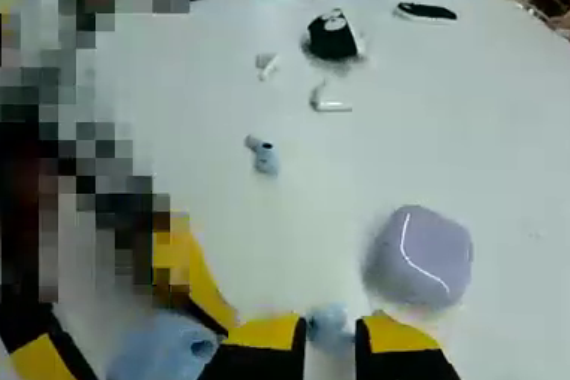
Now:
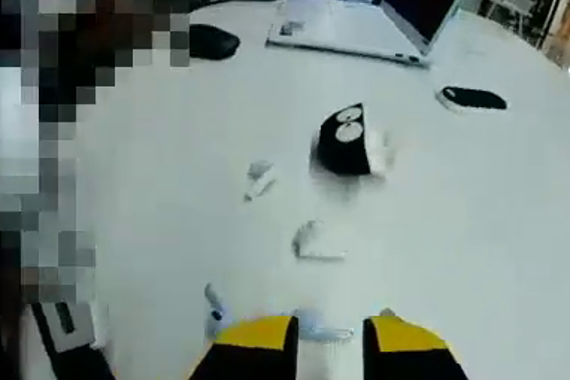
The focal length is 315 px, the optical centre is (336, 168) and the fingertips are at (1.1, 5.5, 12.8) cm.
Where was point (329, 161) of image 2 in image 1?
[321, 52]
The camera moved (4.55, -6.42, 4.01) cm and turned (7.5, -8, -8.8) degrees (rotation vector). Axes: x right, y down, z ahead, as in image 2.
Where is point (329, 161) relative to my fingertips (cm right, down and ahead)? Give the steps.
Match in image 1: (321, 52)
Lens distortion: too large to triangulate
Depth: about 25.3 cm
Right of the camera = (x - centre x) * depth / focal length = (329 - 336) * 25.3 / 315 = -0.6 cm
Down from the camera = (y - centre y) * depth / focal length = (161 - 168) * 25.3 / 315 = -0.6 cm
From the fingertips = (right, down, depth) - fingertips = (-0.6, -0.6, 25.3) - (1.1, 5.5, 12.8) = (-1.7, -6.1, 12.5) cm
Between the fingers? no
